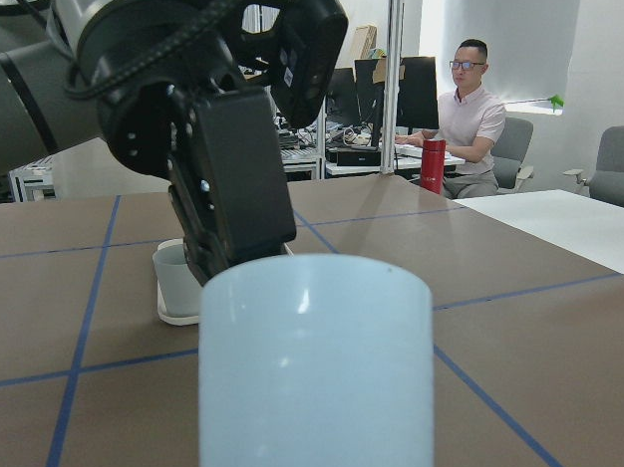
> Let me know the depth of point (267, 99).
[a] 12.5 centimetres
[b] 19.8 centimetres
b
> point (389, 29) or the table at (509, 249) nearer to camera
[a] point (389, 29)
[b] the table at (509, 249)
b
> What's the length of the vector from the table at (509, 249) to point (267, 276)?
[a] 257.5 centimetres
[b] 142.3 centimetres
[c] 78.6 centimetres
c
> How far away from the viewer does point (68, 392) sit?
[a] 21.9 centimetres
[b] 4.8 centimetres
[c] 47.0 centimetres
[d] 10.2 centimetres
c
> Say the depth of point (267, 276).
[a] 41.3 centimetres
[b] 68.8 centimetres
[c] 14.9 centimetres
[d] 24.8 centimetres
c
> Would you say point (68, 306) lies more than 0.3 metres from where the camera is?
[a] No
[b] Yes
b
